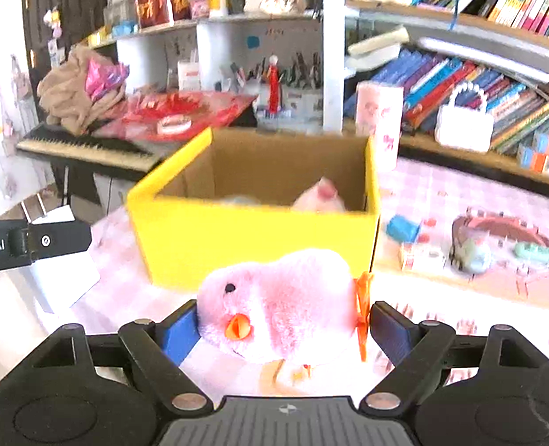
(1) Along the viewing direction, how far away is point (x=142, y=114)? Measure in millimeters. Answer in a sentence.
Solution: It's roughly 812 mm from the lens.
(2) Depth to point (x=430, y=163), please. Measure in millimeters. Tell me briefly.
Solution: 665 mm.
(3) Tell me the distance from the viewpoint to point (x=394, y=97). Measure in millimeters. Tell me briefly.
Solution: Somewhere near 533 mm.
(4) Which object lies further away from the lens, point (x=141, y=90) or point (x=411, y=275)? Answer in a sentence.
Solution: I think point (x=141, y=90).
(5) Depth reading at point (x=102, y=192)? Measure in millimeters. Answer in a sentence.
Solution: It's 1461 mm away.
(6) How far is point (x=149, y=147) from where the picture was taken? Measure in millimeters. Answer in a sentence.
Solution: Its depth is about 643 mm.
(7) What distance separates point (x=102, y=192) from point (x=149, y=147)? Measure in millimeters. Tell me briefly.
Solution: Estimated: 1006 mm.
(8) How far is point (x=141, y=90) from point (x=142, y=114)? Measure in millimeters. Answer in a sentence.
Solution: They're about 359 mm apart.
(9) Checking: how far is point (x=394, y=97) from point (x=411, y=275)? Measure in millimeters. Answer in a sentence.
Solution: I get 335 mm.
